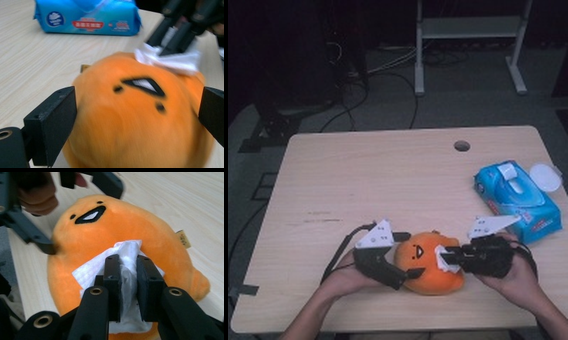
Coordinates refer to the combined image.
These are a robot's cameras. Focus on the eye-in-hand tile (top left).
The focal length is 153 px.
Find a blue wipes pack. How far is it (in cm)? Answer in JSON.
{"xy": [88, 17], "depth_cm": 29.3}
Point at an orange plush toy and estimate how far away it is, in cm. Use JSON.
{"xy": [141, 115], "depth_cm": 8.6}
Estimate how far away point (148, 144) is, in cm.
8.1
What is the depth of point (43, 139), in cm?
6.1
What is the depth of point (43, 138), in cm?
6.1
